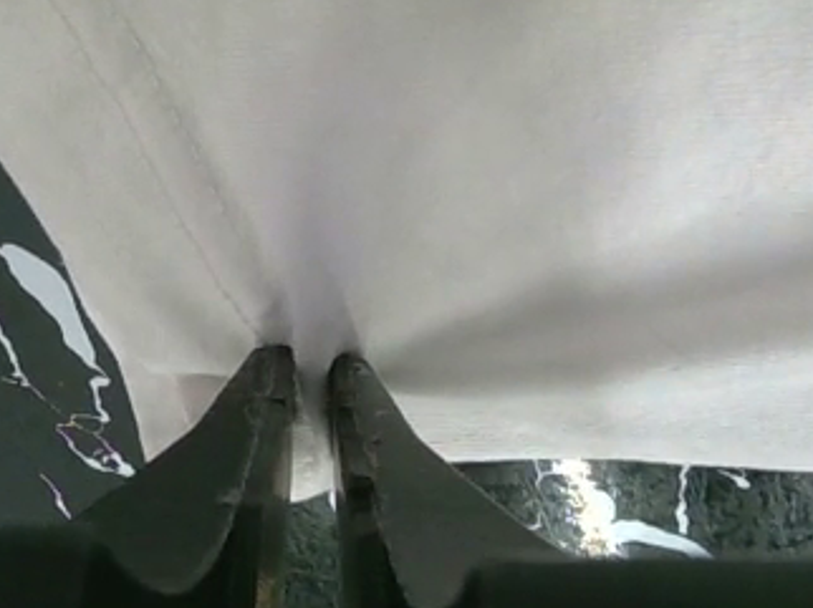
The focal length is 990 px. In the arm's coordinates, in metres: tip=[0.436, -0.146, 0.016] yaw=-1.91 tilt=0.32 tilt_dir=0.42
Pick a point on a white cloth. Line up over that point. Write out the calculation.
White cloth: pixel (594, 26)
Going straight down, the gripper lands at: (316, 370)
Error right in the picture ≈ 0.032 m
Error up in the picture ≈ 0.059 m
Picture right, in the arm's axes = (cos(yaw), sin(yaw)) = (cos(-1.91), sin(-1.91)) = (-0.333, -0.943)
Picture up, in the arm's axes = (-sin(yaw), cos(yaw)) = (0.943, -0.333)
Move = error right × picture right + error up × picture up = 0.032 × (-0.333, -0.943) + 0.059 × (0.943, -0.333) = (0.045, -0.050) m
Target = tip + move = (0.436, -0.146) + (0.045, -0.050) = (0.481, -0.196) m
Distance to move = √(0.045² + (-0.050)²) = 0.067 m
Lined up before moving (within 0.02 m)? 0.067 ≥ 0.02, so no
